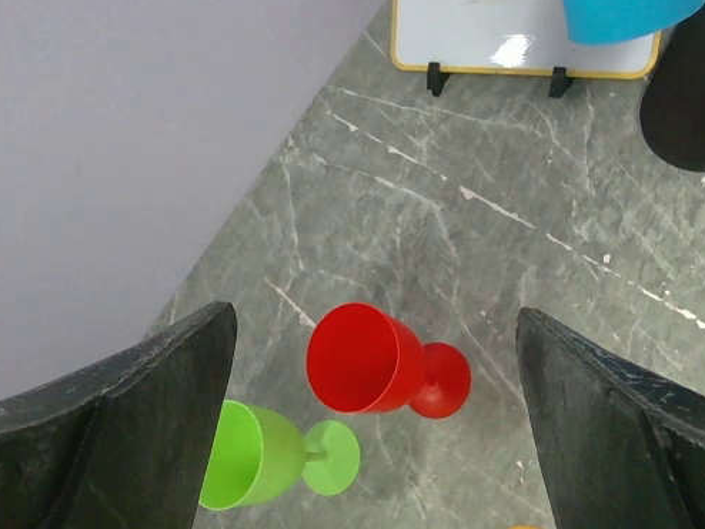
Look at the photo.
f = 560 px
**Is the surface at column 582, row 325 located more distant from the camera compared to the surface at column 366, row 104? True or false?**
false

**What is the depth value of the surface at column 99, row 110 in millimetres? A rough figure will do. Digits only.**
592

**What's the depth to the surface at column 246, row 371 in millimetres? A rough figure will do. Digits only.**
682

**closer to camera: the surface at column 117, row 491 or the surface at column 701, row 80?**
surface at column 117, row 491

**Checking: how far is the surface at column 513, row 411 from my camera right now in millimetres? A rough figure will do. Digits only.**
515

